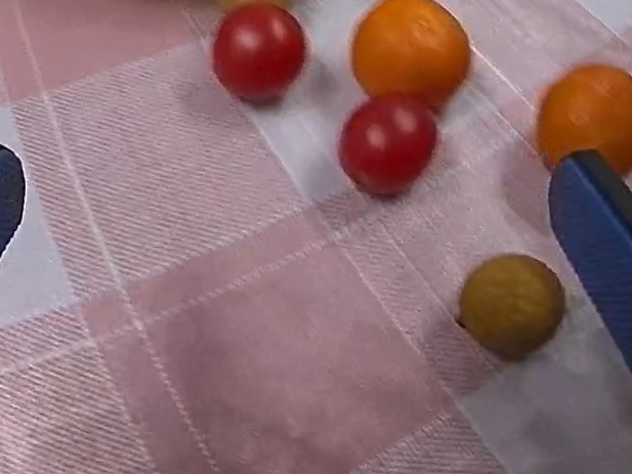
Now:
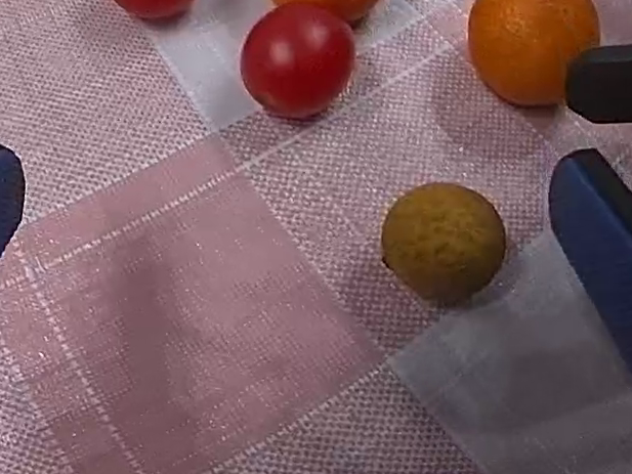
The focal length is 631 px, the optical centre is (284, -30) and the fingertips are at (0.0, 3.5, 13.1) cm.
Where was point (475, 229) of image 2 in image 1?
[540, 294]
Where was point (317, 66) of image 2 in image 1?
[406, 149]
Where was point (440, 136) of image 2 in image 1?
[510, 214]
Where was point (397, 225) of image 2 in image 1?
[472, 289]
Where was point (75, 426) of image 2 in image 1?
[176, 460]
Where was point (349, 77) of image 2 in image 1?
[431, 159]
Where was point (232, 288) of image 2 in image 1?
[320, 341]
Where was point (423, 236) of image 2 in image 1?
[495, 299]
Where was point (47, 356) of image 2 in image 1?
[154, 398]
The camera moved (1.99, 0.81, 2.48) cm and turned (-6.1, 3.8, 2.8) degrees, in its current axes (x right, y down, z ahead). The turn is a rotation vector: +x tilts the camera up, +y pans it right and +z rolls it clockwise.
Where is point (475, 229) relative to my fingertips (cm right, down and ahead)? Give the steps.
Same point in image 1: (540, 294)
Lens distortion: too large to triangulate
Depth: about 14.1 cm
Right of the camera: about 4.7 cm
Down from the camera: about 6.4 cm
Offset = (right, down, depth) - fingertips = (4.7, 6.4, 14.1) - (0.0, 3.5, 13.1) = (4.7, 2.9, 1.0) cm
Is that point where the fingertips would close? no
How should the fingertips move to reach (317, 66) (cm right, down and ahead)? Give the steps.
Same point in image 1: (406, 149)
Lens distortion: too large to triangulate
Depth: about 17.9 cm
Right of the camera = (x - centre x) * depth / focal length = (317 - 284) * 17.9 / 631 = 0.9 cm
Down from the camera = (y - centre y) * depth / focal length = (66 - (-30)) * 17.9 / 631 = 2.7 cm
Offset = (right, down, depth) - fingertips = (0.9, 2.7, 17.9) - (0.0, 3.5, 13.1) = (0.9, -0.8, 4.8) cm
Is that point where the fingertips would close? no
